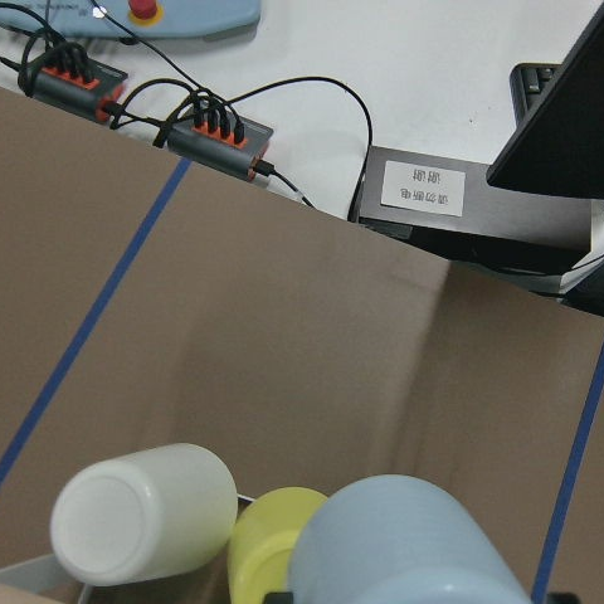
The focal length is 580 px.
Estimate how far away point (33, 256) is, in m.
0.47
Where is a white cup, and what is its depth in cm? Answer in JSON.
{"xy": [145, 515], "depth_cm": 27.4}
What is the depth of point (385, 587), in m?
0.13
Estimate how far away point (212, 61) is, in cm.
66.8
